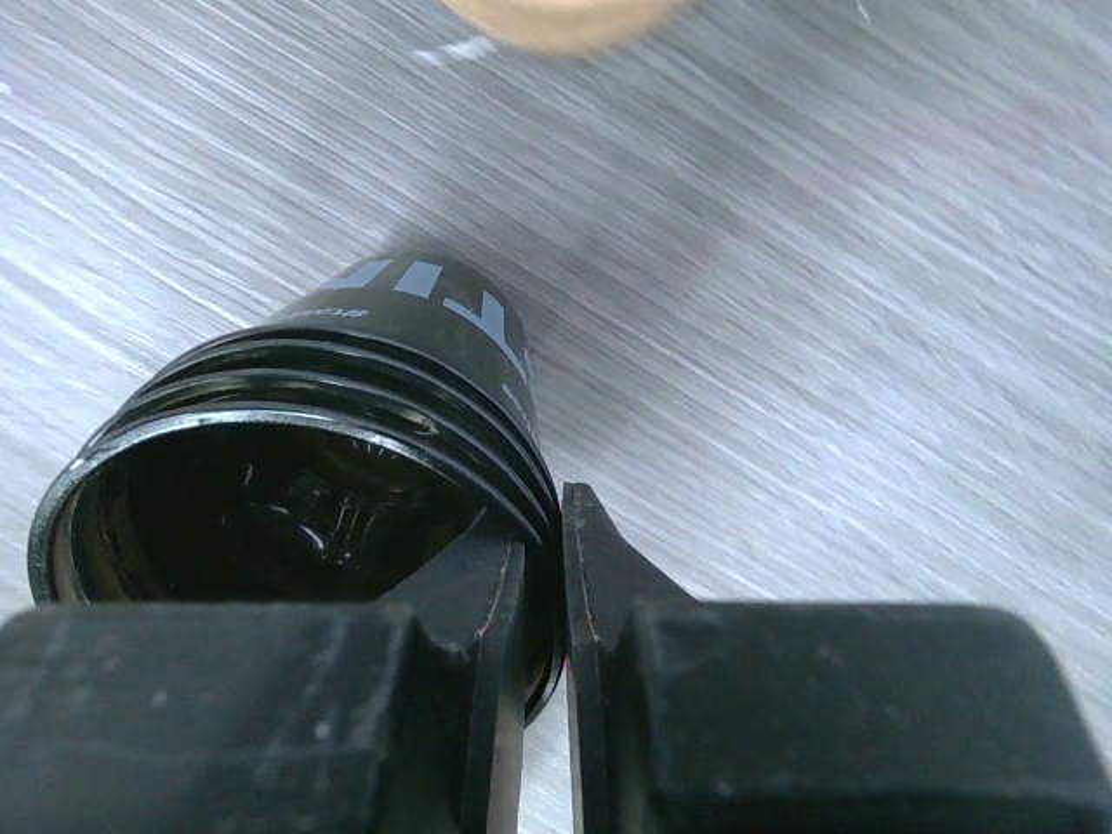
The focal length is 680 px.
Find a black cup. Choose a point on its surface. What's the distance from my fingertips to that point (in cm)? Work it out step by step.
Where the fingertips would meet: pixel (545, 498), depth ≈ 14.9 cm
Black cup: pixel (315, 450), depth ≈ 14.7 cm
Ahead = object depth - fingertip depth = 14.7 - 14.9 = -0.2 cm
Right of the fingertips ≈ -5.0 cm
Down from the fingertips ≈ -1.0 cm
Straight-line distance = √(ahead² + right² + down²) = √((-0.2)² + (-5.0)² + (-1.0)²) = 5.1 cm
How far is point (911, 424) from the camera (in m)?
0.205
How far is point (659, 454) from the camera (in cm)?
22.0
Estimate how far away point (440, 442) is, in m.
0.102
